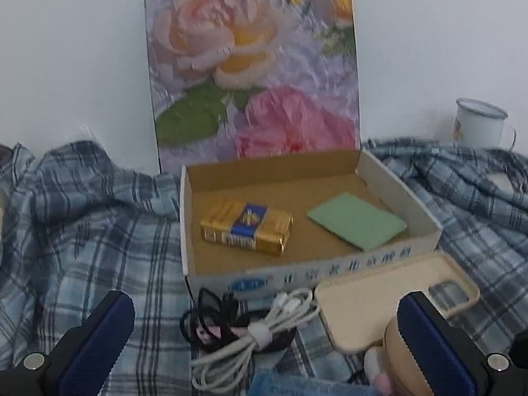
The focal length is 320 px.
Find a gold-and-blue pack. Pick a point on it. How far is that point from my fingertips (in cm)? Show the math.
Where the fingertips would meet: pixel (265, 284), depth ≈ 13.1 cm
Gold-and-blue pack: pixel (233, 222), depth ≈ 31.4 cm
Ahead = object depth − fingertip depth = 31.4 − 13.1 = 18.3 cm
Right of the fingertips ≈ -3.2 cm
Down from the fingertips ≈ -1.4 cm
Total distance = √(ahead² + right² + down²) = √(18.3² + (-3.2)² + (-1.4)²) = 18.6 cm
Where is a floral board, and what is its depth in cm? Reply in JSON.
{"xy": [253, 72], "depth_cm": 40.6}
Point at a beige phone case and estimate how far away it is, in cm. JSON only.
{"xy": [357, 304], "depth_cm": 24.8}
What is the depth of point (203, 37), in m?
0.38
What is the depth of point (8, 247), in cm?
25.4
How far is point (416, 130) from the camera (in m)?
0.57
